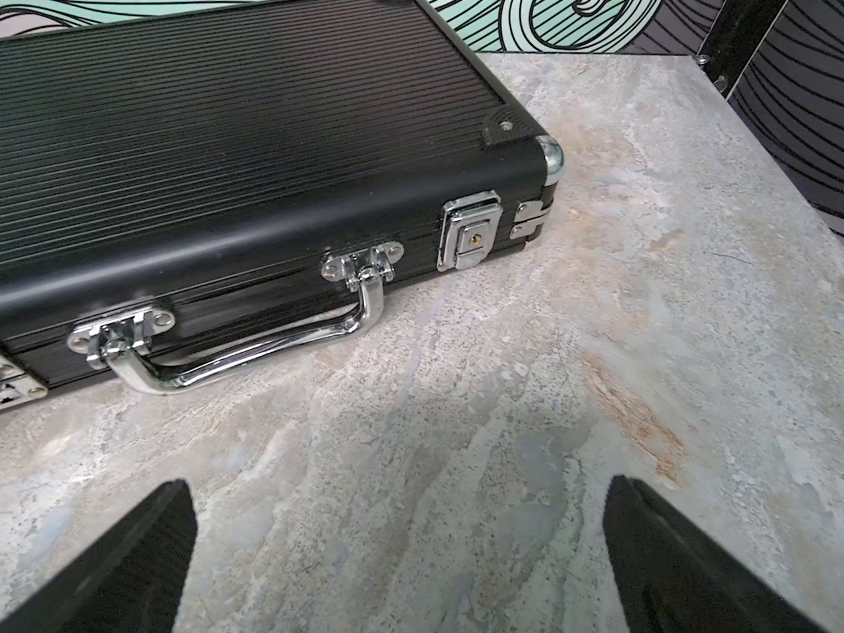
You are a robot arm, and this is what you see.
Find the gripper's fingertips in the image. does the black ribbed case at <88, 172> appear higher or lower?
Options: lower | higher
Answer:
higher
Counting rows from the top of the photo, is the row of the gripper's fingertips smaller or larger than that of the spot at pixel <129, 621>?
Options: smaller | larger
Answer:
smaller
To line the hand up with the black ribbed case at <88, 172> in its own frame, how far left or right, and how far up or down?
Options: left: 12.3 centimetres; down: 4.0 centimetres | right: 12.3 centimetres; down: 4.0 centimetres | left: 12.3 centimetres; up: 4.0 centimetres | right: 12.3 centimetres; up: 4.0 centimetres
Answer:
left: 12.3 centimetres; up: 4.0 centimetres
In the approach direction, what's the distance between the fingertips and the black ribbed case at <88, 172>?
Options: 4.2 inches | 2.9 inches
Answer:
4.2 inches
